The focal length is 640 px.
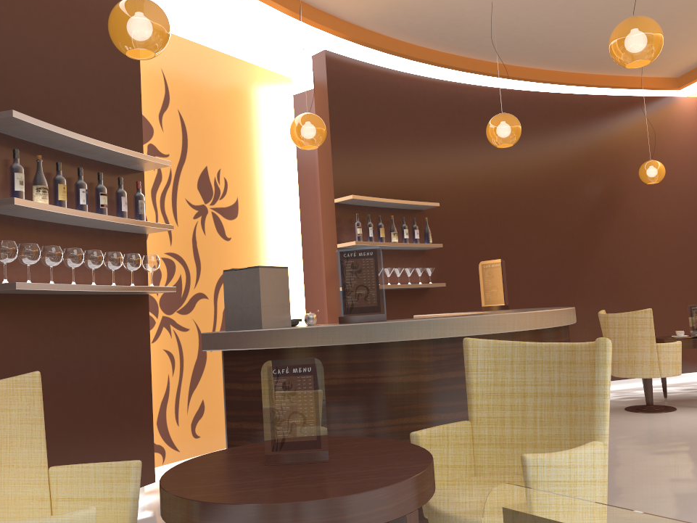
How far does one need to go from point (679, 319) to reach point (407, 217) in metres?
4.12

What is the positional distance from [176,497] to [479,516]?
98cm

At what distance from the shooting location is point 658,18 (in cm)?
666

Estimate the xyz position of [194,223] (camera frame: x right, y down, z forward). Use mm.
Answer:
(-1401, -351, 5864)

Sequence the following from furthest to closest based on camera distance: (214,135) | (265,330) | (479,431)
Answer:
(214,135) > (265,330) > (479,431)

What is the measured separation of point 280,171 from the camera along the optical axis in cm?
685

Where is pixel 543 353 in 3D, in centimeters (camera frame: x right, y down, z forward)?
(79, 37, 261)

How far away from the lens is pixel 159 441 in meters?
5.35

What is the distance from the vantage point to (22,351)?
11.5 feet

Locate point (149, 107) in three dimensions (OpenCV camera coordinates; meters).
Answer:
(-1.73, -1.34, 5.59)

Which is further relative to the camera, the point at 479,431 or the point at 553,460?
the point at 479,431

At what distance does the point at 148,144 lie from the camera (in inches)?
218

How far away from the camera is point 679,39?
7.26 meters

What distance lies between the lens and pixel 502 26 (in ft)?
21.7

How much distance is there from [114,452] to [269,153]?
11.8 feet

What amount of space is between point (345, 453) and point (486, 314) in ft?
5.03

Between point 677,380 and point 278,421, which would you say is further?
point 677,380

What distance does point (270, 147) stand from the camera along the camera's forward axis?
6.76 m

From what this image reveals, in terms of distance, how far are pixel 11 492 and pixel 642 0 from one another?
6584 mm

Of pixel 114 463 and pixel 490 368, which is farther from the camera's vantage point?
pixel 490 368

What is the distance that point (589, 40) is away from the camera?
280 inches

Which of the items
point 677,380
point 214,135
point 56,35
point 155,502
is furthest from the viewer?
point 677,380

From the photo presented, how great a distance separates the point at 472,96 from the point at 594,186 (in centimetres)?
204
